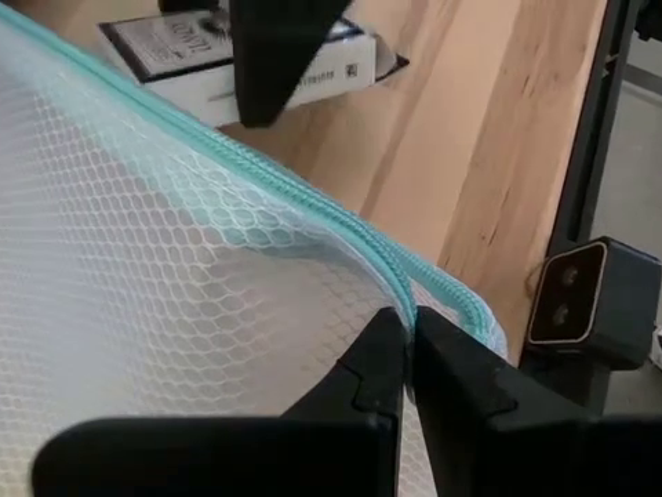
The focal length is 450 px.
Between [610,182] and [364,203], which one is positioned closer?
[364,203]

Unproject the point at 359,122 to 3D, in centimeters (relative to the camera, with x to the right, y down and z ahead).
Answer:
(1.5, -6.6, 23.5)

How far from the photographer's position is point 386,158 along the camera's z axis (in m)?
0.230

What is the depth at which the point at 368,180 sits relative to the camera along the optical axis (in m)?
0.226

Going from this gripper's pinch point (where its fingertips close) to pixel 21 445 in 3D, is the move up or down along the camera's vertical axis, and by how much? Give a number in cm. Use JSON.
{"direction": "down", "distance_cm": 5.9}

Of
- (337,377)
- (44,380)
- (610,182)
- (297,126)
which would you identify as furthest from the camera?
(610,182)

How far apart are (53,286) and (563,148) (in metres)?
0.254

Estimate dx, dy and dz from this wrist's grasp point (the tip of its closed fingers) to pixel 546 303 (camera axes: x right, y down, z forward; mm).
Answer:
(77, 4, 84)

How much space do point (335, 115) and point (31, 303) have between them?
6.36 inches

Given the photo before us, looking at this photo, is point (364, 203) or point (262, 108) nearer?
point (262, 108)

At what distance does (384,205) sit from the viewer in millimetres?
223

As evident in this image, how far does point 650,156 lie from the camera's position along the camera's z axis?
1.222 metres

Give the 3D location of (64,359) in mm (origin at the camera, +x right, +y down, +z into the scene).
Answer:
(-106, 45, 187)

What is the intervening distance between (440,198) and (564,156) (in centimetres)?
7.7

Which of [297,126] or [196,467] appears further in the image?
[297,126]

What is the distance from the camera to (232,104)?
163mm

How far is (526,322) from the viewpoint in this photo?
0.208m

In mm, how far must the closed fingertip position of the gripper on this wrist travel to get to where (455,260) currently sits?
117

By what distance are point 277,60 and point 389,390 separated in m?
0.117

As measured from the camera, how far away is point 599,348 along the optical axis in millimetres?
157

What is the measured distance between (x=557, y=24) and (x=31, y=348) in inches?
12.70

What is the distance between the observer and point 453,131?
0.236m

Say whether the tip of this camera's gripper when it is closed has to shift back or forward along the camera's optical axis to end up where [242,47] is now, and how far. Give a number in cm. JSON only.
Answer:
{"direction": "forward", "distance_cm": 3.0}

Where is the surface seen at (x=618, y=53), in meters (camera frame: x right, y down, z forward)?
(0.176, -0.120, 0.258)

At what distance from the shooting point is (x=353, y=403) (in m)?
0.061

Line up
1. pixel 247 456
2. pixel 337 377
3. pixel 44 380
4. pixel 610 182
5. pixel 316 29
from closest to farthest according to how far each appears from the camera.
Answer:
pixel 247 456, pixel 337 377, pixel 316 29, pixel 44 380, pixel 610 182
